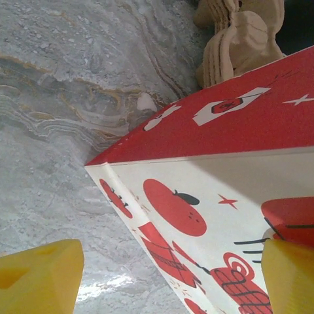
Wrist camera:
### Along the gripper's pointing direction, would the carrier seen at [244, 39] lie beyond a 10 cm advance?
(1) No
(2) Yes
2

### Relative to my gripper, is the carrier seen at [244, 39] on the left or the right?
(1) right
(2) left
1

